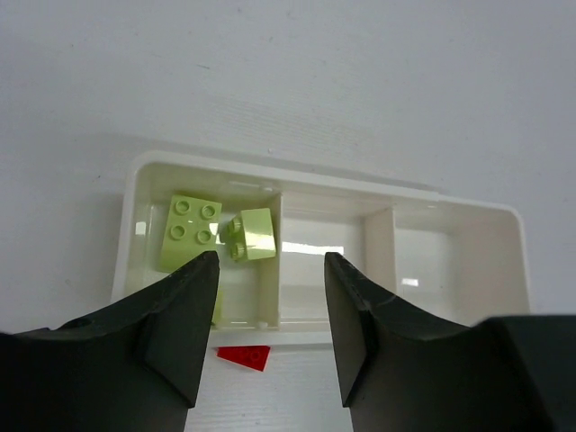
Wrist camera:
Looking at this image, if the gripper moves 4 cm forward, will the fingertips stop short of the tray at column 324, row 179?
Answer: Yes
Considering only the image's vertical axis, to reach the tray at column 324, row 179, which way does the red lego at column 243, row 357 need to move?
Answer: Up
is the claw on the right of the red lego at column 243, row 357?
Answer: Yes
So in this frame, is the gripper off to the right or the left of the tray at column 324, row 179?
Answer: Left
